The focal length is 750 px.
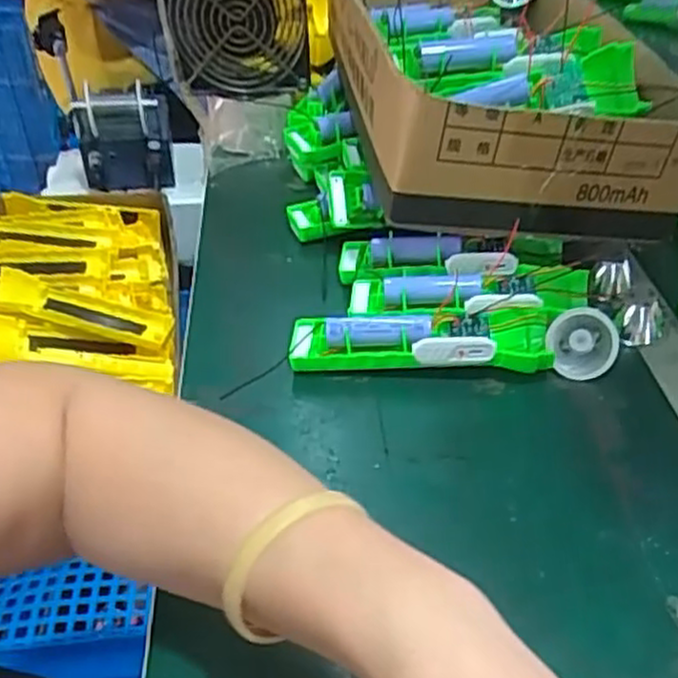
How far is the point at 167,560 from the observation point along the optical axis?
272 millimetres

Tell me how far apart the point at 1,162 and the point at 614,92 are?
7.043ft

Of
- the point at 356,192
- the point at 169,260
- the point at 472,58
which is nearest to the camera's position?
the point at 472,58

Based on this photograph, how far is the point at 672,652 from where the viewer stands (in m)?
0.311

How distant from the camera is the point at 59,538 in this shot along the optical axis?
1.032ft

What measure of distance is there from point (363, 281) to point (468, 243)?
83 millimetres

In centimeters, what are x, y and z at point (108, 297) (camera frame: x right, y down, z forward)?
(-22.7, -3.7, 78.7)

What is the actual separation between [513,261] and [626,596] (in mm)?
270

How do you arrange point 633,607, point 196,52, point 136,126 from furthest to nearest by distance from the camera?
point 136,126 > point 196,52 > point 633,607

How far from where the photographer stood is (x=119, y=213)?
930mm

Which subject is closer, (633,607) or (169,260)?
(633,607)

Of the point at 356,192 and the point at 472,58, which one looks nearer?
the point at 472,58

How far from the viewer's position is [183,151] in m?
1.255

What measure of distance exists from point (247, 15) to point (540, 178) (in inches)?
13.99

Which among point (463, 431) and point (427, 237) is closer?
point (463, 431)

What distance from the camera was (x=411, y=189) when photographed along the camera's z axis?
49.1 cm

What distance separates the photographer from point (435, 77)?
0.526 m

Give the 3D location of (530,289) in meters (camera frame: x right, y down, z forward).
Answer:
(0.130, -0.033, 0.502)

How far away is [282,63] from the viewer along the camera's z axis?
750 millimetres

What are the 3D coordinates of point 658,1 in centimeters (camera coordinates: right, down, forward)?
(48.5, -50.4, 115.5)

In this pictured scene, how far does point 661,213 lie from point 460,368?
0.185 meters

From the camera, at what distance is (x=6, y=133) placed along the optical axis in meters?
2.242
